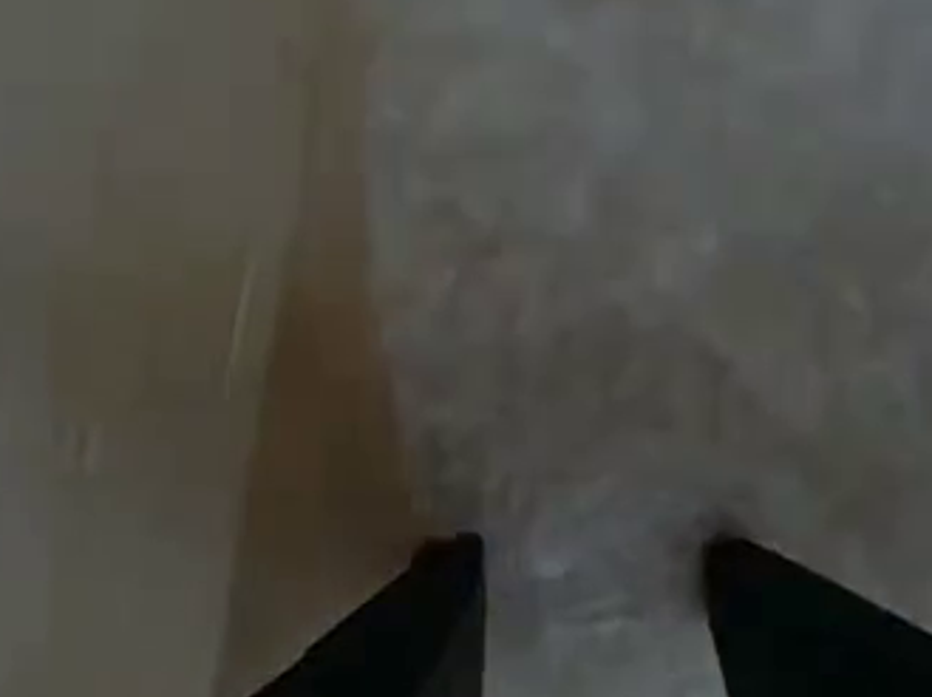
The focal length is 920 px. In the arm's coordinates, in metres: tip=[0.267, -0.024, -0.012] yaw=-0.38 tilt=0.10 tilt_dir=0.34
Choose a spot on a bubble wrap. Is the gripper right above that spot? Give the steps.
Bubble wrap: at (573, 511)
Going straight down, the gripper lands at: (593, 579)
Gap right in the image ≈ -0.003 m
Gap up in the image ≈ 0.011 m
Image right, in the arm's axes = (cos(yaw), sin(yaw)) = (cos(-0.38), sin(-0.38)) = (0.929, -0.371)
Image up, in the arm's axes = (-sin(yaw), cos(yaw)) = (0.371, 0.929)
Move = gap right * image right + gap up * image up = -0.003 * (0.929, -0.371) + 0.011 * (0.371, 0.929) = (0.001, 0.011) m
Target = tip + move = (0.267, -0.024) + (0.001, 0.011) = (0.268, -0.013) m
Distance to move = sqrt(0.001^2 + 0.011^2) = 0.011 m
Lined up (within 0.02 m)? 0.011 < 0.02, so yes
